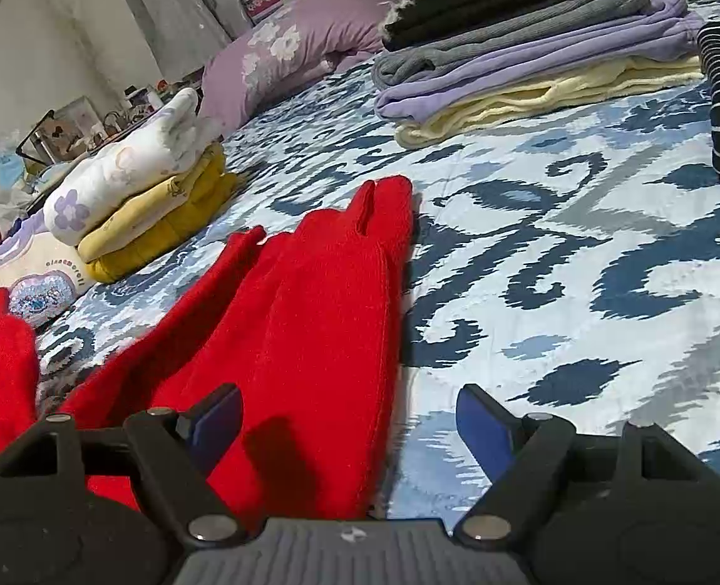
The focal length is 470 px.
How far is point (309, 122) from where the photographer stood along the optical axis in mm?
780

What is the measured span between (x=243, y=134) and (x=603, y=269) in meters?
1.091

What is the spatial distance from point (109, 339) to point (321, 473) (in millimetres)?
307

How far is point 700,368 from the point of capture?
11.4 cm

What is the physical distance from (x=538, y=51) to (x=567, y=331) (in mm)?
249

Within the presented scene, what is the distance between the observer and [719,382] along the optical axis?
0.349 ft

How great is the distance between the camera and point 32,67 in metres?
1.649

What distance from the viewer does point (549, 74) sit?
0.303m

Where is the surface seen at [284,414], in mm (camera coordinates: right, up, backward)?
(-27, -43, -161)

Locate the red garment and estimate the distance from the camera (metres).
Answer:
(306, 310), 0.203 metres

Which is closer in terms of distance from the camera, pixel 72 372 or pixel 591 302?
pixel 591 302

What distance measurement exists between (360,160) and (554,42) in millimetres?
208

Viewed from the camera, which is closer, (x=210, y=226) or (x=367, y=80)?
(x=210, y=226)

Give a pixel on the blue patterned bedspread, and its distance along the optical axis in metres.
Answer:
(638, 248), 0.168 metres

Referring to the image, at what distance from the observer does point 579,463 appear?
80 millimetres

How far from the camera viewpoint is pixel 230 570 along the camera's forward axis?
0.159ft

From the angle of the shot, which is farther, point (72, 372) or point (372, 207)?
point (72, 372)

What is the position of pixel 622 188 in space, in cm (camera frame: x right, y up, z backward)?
(13.3, 5.2, -20.6)

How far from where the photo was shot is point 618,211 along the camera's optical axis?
0.636 ft
